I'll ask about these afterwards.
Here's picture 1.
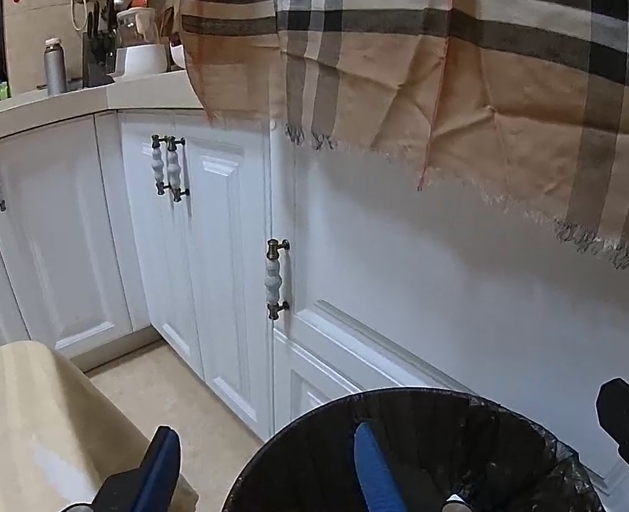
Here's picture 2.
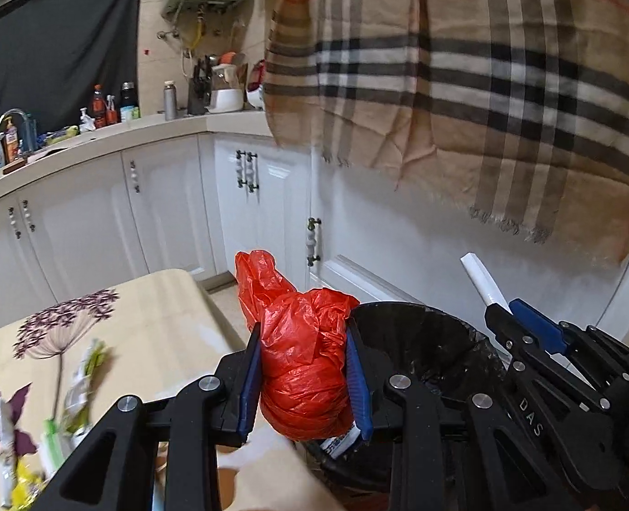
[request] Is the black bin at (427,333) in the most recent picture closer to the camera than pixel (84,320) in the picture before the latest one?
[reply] Yep.
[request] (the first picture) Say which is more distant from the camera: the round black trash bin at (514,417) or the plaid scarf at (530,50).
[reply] The round black trash bin.
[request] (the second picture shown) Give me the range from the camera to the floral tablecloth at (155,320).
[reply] 24.4 cm.
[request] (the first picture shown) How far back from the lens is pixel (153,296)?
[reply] 103.3 cm.
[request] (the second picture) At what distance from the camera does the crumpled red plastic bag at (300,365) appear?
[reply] 10.2 cm.
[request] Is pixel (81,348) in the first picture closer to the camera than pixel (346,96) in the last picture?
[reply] Nope.
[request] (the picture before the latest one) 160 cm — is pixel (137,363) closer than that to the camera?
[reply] Yep.
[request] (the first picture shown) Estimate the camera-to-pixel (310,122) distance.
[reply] 36.2 cm.
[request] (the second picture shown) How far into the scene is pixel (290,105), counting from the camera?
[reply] 45.0 cm.
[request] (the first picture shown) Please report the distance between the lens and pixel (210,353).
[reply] 84.6 cm.
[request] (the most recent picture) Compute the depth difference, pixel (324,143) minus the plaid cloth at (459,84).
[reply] 20.1 cm.
